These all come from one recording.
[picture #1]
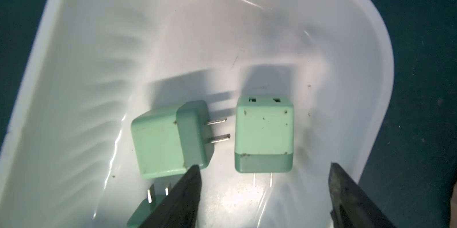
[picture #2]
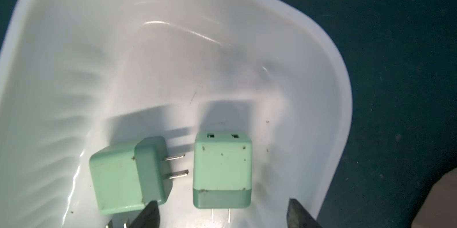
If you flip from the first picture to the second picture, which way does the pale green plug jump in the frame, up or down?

down

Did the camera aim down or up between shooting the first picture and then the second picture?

up

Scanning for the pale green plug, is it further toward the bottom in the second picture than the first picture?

yes

